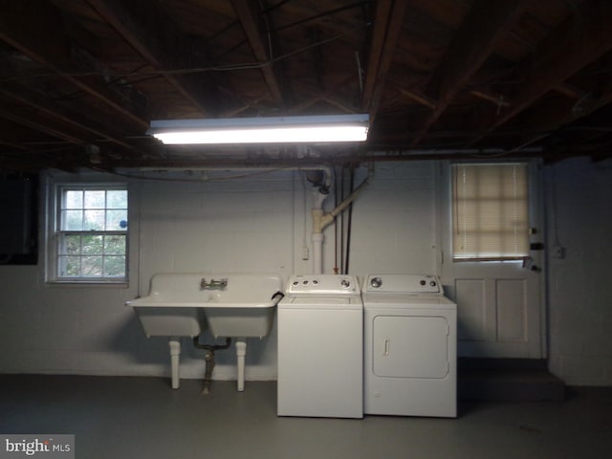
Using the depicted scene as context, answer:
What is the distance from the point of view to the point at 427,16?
4.87 ft

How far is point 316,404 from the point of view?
2482mm

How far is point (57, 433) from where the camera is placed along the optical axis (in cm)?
234

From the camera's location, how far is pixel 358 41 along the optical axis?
64.7 inches

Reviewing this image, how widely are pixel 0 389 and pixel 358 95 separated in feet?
13.0

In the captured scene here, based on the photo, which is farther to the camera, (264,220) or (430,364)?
(264,220)

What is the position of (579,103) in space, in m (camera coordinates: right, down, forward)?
(1.52, -0.70, 1.85)

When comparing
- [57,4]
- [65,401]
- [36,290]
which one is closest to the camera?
[57,4]

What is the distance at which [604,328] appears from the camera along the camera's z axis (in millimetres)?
3008

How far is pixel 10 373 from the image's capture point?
3.30 meters

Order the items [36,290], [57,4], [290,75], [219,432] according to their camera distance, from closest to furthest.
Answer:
[57,4], [290,75], [219,432], [36,290]

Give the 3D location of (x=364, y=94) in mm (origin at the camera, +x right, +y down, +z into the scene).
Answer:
(310, -714, 1753)

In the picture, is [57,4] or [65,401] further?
[65,401]

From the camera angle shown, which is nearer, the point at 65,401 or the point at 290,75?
the point at 290,75

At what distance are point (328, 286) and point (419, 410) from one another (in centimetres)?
114

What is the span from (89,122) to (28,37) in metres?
0.93

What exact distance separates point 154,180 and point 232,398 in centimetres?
216

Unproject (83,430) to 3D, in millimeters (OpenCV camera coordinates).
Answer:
(-1583, 1434, 2367)

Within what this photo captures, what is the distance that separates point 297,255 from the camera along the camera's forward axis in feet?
10.5

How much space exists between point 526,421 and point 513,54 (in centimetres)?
250

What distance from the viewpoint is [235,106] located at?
2316 mm

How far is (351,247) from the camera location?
3.18 meters

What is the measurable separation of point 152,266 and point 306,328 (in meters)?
1.74
